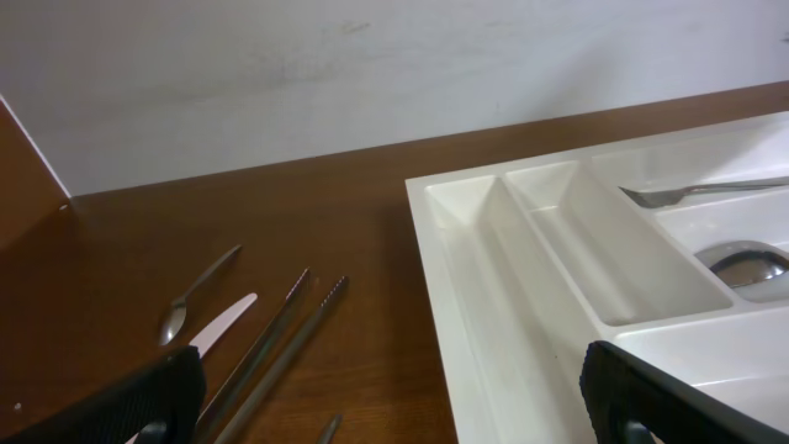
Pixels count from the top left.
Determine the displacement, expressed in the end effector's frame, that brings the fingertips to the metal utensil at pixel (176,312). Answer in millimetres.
left by 200 mm, down by 160 mm and forward by 218 mm

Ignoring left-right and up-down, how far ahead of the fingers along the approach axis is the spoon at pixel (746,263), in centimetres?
18.9 cm

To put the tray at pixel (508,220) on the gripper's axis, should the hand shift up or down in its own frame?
down

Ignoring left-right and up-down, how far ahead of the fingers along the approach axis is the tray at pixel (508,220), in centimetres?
28.1 cm

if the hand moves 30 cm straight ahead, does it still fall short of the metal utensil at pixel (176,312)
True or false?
false

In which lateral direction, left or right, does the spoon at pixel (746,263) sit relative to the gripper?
right

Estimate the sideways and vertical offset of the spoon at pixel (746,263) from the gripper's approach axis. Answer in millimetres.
right by 268 mm and down by 89 mm

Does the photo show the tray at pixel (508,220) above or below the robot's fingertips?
above

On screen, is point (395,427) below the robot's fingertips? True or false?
true

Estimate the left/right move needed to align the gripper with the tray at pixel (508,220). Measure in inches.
right by 4.3 in

